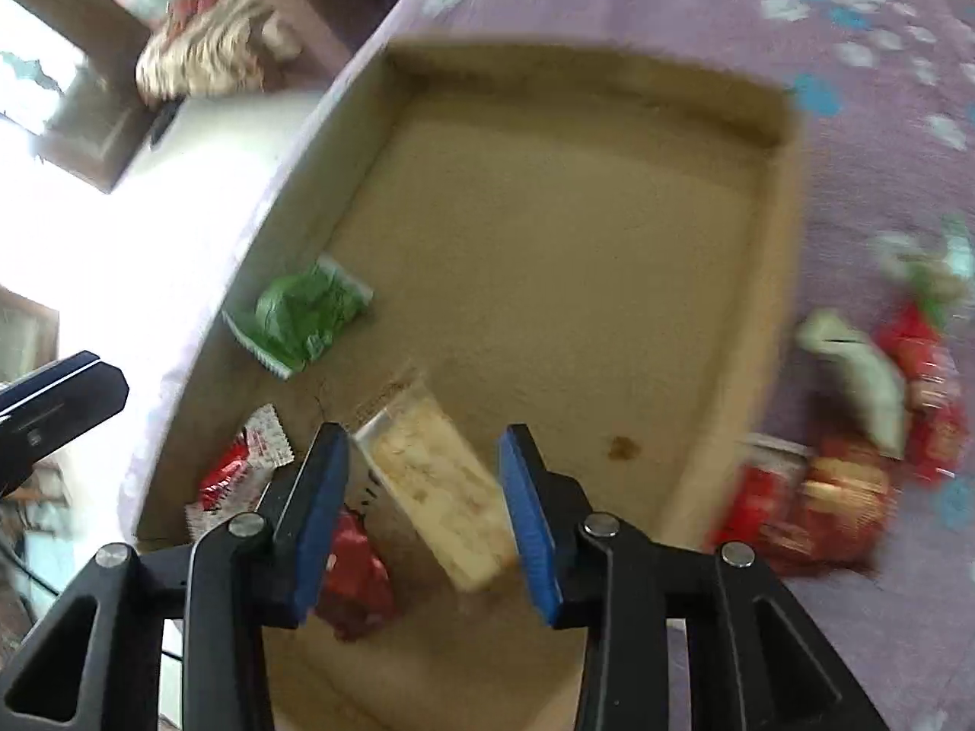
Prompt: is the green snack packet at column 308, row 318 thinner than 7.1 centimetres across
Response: yes

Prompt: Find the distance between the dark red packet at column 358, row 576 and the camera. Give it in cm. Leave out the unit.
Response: 16.1

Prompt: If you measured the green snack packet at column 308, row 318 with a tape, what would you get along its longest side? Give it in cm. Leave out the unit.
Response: 6.2

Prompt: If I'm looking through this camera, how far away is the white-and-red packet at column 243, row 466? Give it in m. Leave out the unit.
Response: 0.199

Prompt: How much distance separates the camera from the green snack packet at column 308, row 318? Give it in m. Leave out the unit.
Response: 0.212

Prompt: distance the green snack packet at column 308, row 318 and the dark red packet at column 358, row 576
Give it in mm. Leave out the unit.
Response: 116

